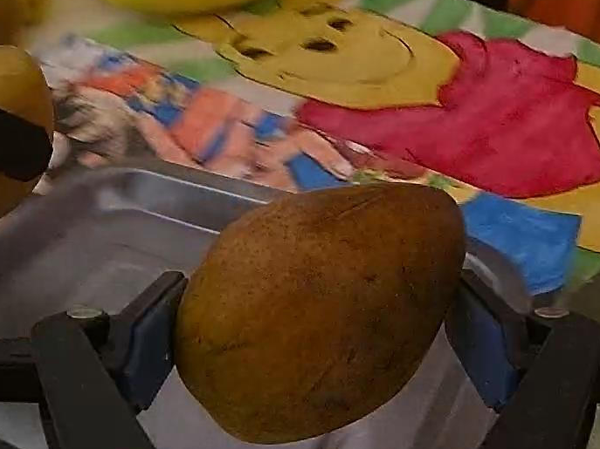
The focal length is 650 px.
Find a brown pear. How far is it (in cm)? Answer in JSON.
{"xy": [320, 303], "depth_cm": 10.4}
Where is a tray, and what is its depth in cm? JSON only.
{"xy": [102, 225], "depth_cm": 26.5}
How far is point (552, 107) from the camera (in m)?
0.376
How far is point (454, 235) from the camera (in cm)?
12.4
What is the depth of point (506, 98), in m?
0.387
